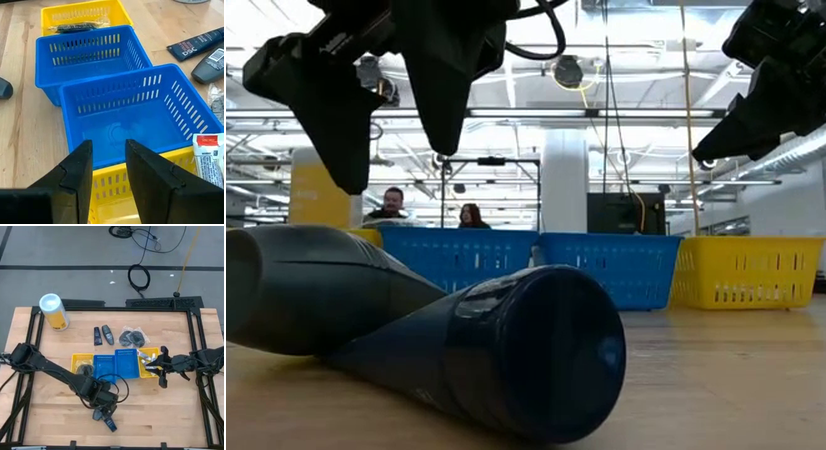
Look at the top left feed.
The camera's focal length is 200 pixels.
Q: What's the lateral misalignment of the white tube at pixel (211,158) relative to the jaws?
A: 9.5 centimeters to the right
Q: If we only count the gripper's forward direction, how far is the white tube at pixel (211,158) from the fingertips?
A: 5.2 centimeters
